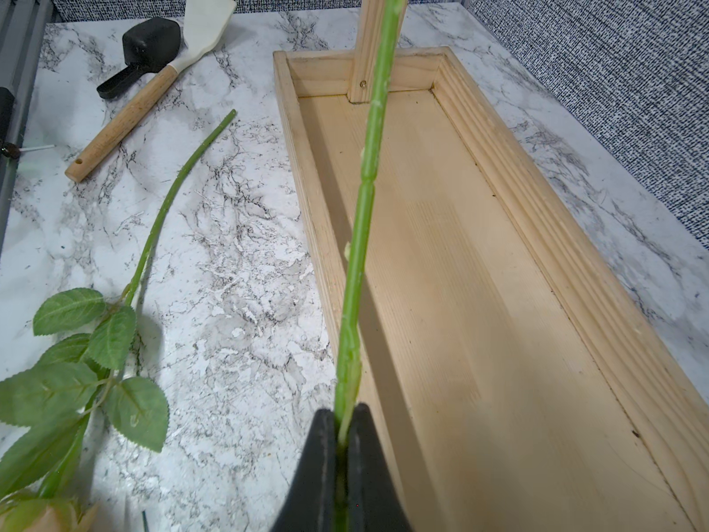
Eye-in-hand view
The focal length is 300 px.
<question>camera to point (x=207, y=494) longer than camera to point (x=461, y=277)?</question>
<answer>no</answer>
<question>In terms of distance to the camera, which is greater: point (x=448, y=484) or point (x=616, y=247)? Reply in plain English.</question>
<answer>Seen from the camera, of point (x=448, y=484) and point (x=616, y=247) the further one is point (x=616, y=247).</answer>
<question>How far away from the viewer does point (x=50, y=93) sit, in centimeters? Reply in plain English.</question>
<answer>From the lens, point (x=50, y=93) is about 33.7cm away.</answer>
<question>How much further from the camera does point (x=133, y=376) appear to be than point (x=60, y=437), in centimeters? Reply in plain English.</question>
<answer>From the viewpoint, point (x=133, y=376) is farther than point (x=60, y=437) by approximately 3.7cm.</answer>
